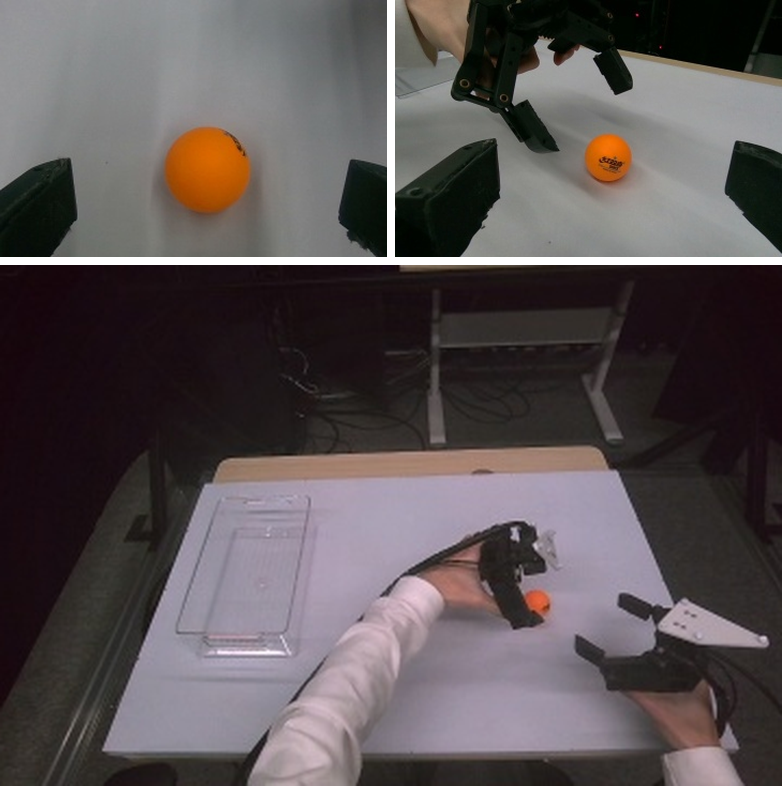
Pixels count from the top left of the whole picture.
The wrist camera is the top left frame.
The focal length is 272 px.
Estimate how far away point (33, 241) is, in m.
0.07
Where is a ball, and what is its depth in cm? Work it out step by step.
Location: (206, 170)
Edge pixels: (165, 170), (250, 170)
Span in the image = 250 - 165 = 85 px
Physical span ≈ 3.9 cm
Distance = focal length × physical span / span in the image = 272 × 3.9 / 85 = 12.5 cm
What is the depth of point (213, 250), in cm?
14.3
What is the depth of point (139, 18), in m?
0.19
